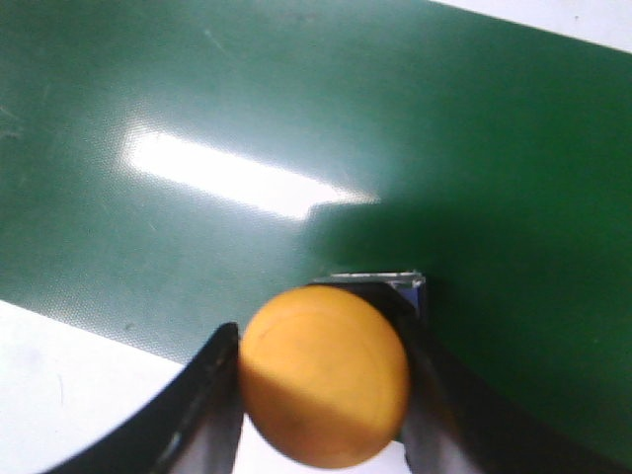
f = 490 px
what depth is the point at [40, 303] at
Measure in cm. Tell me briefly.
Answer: The point at [40, 303] sits about 18.2 centimetres away.
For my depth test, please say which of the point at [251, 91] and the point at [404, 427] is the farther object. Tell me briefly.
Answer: It's the point at [251, 91].
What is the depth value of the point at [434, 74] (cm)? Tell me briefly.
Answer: 16.7 centimetres, roughly.
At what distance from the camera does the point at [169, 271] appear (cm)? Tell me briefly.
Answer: The depth is 17.7 centimetres.
